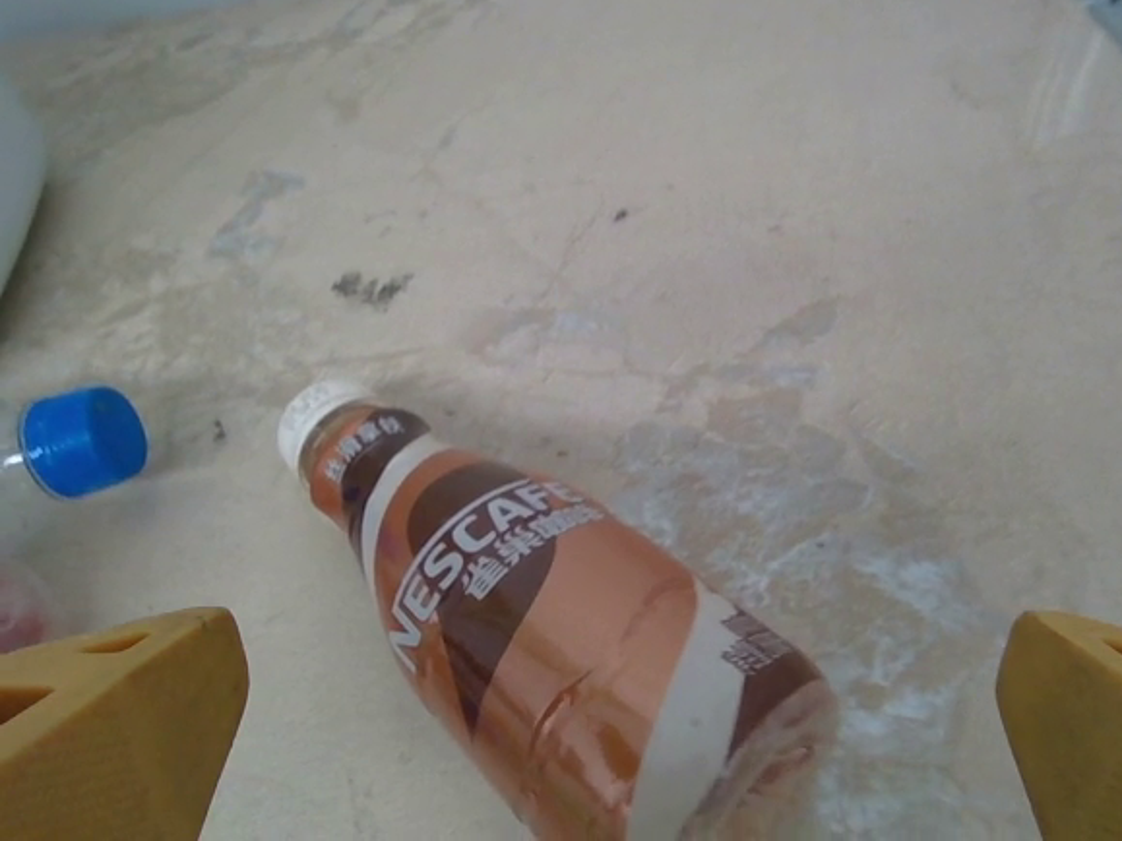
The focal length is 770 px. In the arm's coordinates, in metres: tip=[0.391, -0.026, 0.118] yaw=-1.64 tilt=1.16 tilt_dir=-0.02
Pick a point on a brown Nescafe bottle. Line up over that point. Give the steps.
Brown Nescafe bottle: at (553, 655)
Spot straight below the gripper: (649, 730)
Error right in the image ≈ -0.017 m
Error up in the image ≈ 0.014 m
Image right, in the arm's axes = (cos(yaw), sin(yaw)) = (cos(-1.64), sin(-1.64)) = (-0.069, -0.998)
Image up, in the arm's axes = (-sin(yaw), cos(yaw)) = (0.998, -0.069)
Move = error right · image right + error up · image up = -0.017 · (-0.069, -0.998) + 0.014 · (0.998, -0.069) = (0.015, 0.016) m
Target = tip + move = (0.391, -0.026) + (0.015, 0.016) = (0.406, -0.010) m
Length of the move = √(0.015² + 0.016²) = 0.022 m
Already lined up (within 0.02 m)? 0.022 ≥ 0.02, so no
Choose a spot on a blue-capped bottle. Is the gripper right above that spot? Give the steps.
Blue-capped bottle: at (78, 440)
Spot straight below the gripper: (649, 730)
Error right in the image ≈ -0.162 m
Error up in the image ≈ 0.087 m
Image right, in the arm's axes = (cos(yaw), sin(yaw)) = (cos(-1.64), sin(-1.64)) = (-0.069, -0.998)
Image up, in the arm's axes = (-sin(yaw), cos(yaw)) = (0.998, -0.069)
Move = error right · image right + error up · image up = -0.162 · (-0.069, -0.998) + 0.087 · (0.998, -0.069) = (0.098, 0.156) m
Target = tip + move = (0.391, -0.026) + (0.098, 0.156) = (0.489, 0.130) m
Length of the move = √(0.098² + 0.156²) = 0.184 m
Lined up (within 0.02 m)? 0.184 ≥ 0.02, so no
